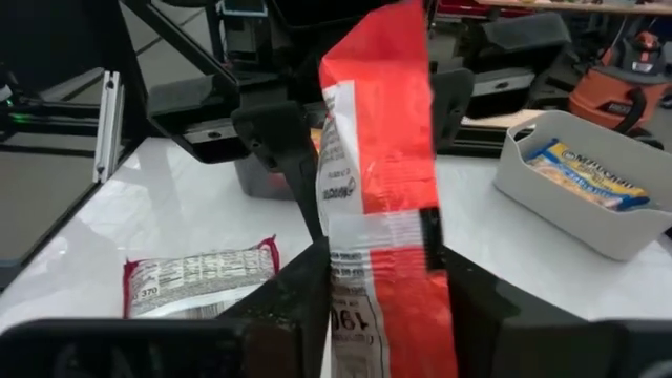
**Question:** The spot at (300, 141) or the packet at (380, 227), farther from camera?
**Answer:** That would be the spot at (300, 141).

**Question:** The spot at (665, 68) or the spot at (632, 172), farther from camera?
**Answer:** That would be the spot at (665, 68).

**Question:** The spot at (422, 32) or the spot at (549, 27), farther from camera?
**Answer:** That would be the spot at (549, 27).

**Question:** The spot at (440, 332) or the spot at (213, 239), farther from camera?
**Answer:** That would be the spot at (213, 239).

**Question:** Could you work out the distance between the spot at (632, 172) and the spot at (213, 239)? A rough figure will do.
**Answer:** 521 mm

